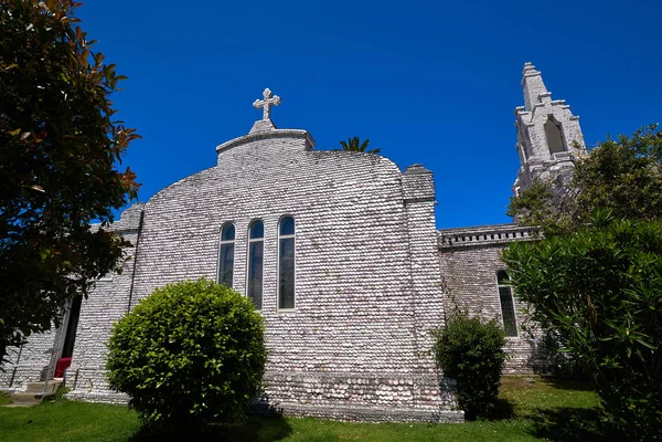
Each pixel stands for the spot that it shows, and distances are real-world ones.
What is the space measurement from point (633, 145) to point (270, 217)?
44.9ft

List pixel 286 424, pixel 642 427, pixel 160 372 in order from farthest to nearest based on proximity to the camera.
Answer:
pixel 286 424, pixel 160 372, pixel 642 427

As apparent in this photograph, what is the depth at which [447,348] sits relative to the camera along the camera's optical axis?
33.6ft

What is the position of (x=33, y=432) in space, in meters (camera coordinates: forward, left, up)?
(10.02, 7.64, -5.43)

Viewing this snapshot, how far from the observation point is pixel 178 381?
27.8 feet

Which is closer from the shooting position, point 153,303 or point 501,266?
point 153,303

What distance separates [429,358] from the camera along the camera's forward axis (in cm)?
1070

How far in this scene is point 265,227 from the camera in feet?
44.6

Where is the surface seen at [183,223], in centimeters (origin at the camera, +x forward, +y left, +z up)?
(1458, 551, -10)

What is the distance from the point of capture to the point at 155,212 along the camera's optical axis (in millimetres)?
15156

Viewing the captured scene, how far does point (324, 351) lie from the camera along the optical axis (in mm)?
11570

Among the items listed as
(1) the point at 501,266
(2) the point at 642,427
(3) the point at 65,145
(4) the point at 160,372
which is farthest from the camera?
(1) the point at 501,266

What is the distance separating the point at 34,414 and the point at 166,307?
21.4 feet

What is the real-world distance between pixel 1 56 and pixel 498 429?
433 inches

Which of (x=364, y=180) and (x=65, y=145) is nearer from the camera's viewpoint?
(x=65, y=145)

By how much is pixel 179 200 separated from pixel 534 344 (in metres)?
14.7

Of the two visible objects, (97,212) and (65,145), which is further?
(97,212)

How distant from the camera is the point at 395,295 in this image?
11.5 metres

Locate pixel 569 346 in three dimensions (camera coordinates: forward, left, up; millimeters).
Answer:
(7754, -4750, -2490)

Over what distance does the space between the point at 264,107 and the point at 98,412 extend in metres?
11.7

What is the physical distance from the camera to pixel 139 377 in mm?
8594

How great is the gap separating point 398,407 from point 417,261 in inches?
158

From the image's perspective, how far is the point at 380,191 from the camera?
41.5 ft
